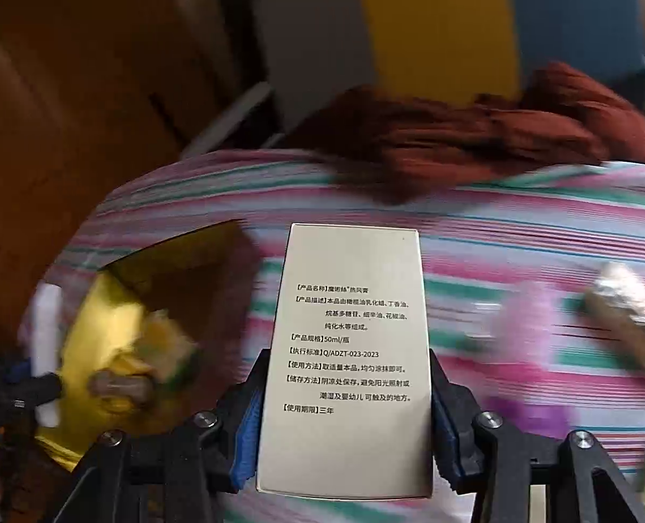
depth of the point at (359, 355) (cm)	9.9
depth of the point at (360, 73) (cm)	80.6
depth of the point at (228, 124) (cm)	84.3
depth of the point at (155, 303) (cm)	37.9
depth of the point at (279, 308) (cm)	11.0
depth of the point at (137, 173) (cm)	107.3
